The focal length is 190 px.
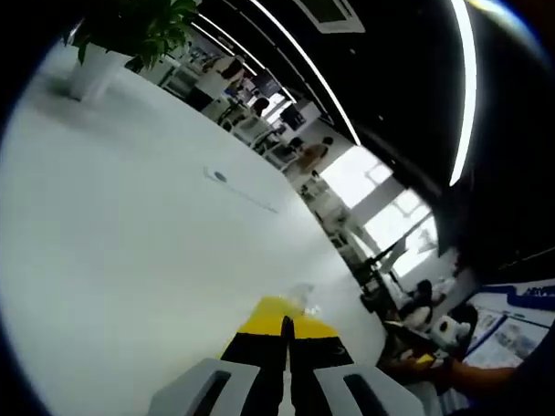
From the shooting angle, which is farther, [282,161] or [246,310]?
[282,161]

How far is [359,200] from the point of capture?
4846mm

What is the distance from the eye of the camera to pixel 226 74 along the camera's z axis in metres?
1.989

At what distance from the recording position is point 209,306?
0.203 m

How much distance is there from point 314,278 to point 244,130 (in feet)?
7.972

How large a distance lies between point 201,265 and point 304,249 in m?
0.401

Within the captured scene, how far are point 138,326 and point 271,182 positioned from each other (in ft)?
2.641

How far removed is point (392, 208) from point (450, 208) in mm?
4114

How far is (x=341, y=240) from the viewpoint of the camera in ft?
7.800

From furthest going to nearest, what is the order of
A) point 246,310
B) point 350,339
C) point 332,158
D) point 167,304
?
point 332,158, point 350,339, point 246,310, point 167,304

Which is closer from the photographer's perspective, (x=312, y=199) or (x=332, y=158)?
(x=312, y=199)

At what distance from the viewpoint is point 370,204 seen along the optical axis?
4.645 meters

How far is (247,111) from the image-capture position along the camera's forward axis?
2.486 metres

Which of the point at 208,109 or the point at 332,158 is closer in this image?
the point at 208,109

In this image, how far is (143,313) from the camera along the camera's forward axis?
0.132 meters

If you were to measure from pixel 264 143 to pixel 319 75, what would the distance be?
6.514ft

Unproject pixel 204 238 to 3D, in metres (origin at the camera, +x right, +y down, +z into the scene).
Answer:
(-0.116, 0.047, 0.290)

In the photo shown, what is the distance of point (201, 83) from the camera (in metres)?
1.946

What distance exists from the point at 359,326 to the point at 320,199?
4.546 meters

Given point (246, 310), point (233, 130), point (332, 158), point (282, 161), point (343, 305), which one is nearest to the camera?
point (246, 310)

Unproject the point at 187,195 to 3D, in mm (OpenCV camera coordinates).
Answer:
(-165, -25, 329)

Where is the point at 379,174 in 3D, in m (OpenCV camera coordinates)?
(2.776, -0.971, 4.757)

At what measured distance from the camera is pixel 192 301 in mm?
190
